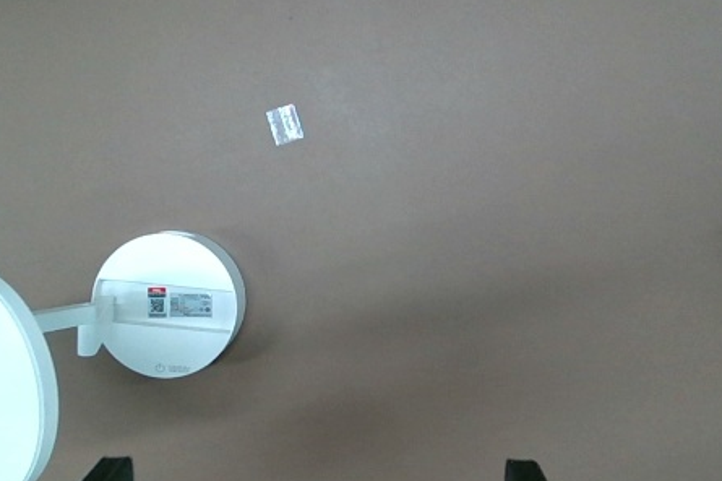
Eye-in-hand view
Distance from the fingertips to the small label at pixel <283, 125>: 39.9 cm.
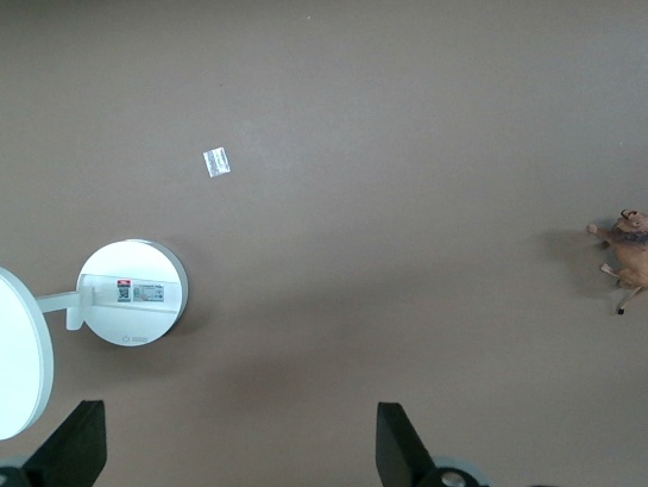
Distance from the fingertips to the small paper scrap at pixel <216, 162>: 40.3 cm.
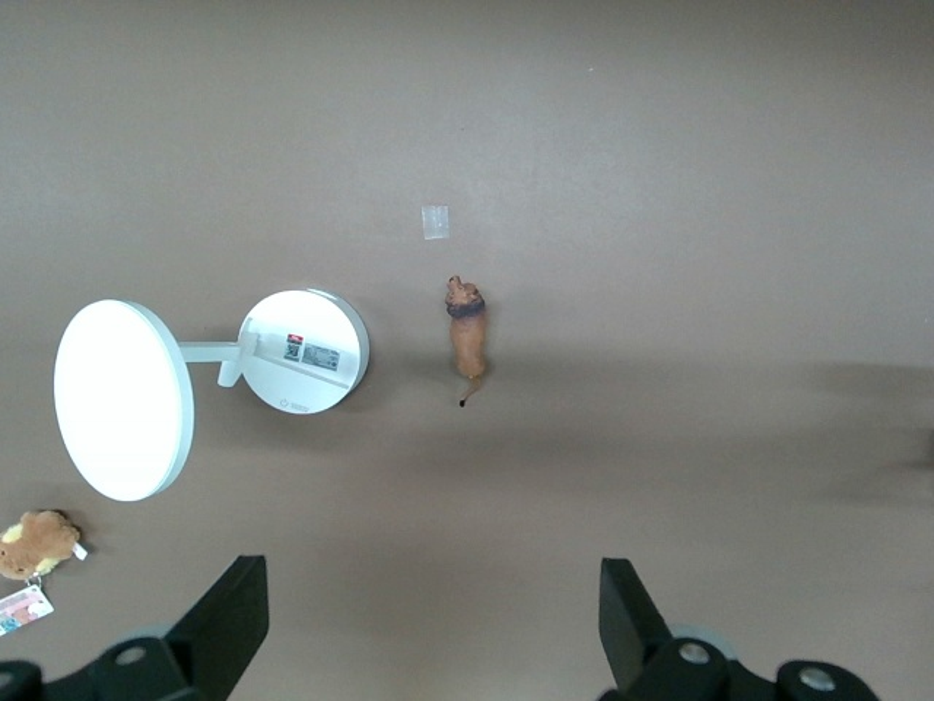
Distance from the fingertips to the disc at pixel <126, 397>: 25.6 cm.
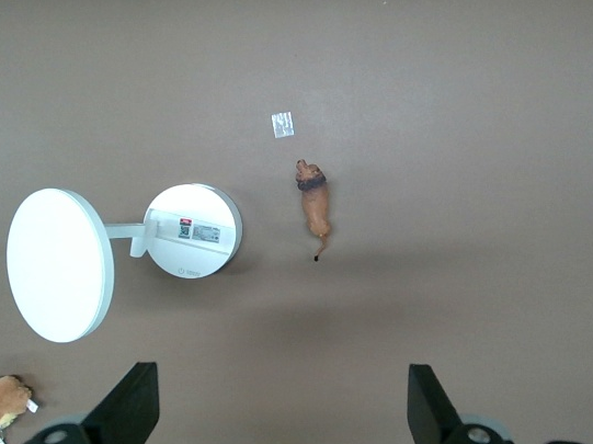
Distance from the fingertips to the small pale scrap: 41.6 cm.
